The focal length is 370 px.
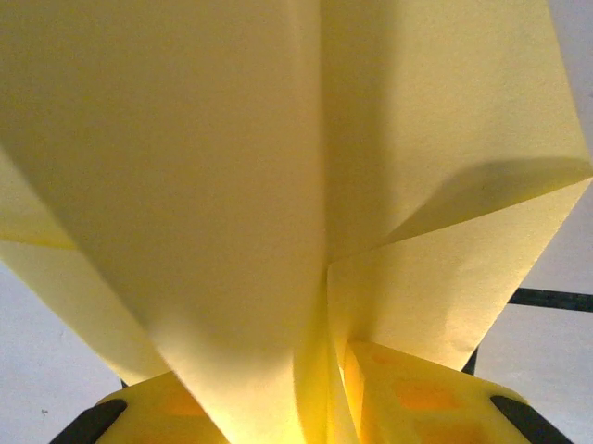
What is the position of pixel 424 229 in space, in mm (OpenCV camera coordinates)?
(27, 1, 78)

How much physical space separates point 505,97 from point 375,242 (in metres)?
0.038

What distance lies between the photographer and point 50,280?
11.6 cm

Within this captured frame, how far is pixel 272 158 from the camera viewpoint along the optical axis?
83 mm

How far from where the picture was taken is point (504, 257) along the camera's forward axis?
75mm

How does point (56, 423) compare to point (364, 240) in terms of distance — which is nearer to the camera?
point (364, 240)

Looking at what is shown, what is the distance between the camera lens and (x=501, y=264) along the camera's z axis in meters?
0.075

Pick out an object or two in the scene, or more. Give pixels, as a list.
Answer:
- pointed yellow paper plane [184, 167]

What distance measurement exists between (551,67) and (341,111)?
3.8 centimetres

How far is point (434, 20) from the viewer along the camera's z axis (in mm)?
66

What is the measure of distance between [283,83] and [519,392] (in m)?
0.087

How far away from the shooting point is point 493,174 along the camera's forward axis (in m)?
0.071

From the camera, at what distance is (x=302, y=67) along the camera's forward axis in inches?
2.97

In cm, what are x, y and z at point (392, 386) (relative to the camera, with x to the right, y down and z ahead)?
(1.8, 3.0, 6.8)

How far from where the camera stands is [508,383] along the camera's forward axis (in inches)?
3.28

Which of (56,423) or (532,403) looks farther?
(56,423)

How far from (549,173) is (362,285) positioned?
0.044m

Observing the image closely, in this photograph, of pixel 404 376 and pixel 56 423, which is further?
pixel 56 423
